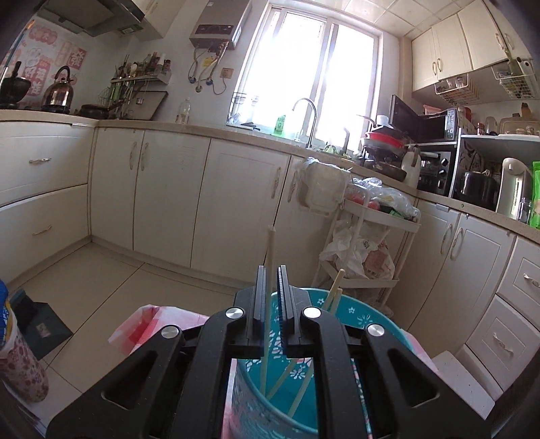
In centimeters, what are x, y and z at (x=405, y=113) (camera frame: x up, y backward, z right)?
(76.7, -111.6, 98.6)

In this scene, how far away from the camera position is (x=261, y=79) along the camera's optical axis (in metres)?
1.34

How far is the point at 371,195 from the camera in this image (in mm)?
704

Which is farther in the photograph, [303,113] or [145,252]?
[303,113]

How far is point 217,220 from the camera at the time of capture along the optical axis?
3.189ft

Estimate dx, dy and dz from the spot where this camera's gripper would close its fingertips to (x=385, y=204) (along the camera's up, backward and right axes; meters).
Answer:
(0.093, -0.574, 0.447)

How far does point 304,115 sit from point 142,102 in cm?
122.9

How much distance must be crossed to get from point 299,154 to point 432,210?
0.73 meters

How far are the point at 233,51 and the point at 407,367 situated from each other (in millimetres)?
1793

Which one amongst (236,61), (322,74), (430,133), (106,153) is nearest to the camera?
(106,153)

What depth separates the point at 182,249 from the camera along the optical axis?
1013 mm

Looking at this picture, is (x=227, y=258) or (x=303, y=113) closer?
(x=227, y=258)

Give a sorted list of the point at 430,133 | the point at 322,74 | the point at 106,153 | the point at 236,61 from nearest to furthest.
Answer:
the point at 106,153, the point at 430,133, the point at 236,61, the point at 322,74

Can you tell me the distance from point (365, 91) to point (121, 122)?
5.872ft

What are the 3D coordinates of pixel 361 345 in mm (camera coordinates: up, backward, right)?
(-47, -62, 35)

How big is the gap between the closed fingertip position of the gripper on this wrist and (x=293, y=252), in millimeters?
895

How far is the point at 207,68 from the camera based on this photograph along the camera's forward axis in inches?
47.52

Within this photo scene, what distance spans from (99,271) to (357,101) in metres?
2.14

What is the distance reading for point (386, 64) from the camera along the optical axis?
121.0 cm

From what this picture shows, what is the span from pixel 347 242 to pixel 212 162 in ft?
2.22

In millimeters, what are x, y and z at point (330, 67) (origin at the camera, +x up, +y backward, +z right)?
(1256, -1328, 511)

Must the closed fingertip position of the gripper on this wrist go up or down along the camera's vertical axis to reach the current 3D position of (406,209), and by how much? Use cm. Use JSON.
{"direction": "up", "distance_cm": 7.6}

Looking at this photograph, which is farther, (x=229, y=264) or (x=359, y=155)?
(x=359, y=155)

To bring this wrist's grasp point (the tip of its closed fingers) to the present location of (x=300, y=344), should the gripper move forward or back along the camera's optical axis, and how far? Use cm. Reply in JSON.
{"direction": "back", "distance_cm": 6.5}

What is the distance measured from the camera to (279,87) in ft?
4.48

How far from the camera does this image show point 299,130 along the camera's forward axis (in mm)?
1435

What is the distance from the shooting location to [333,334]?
0.06 meters
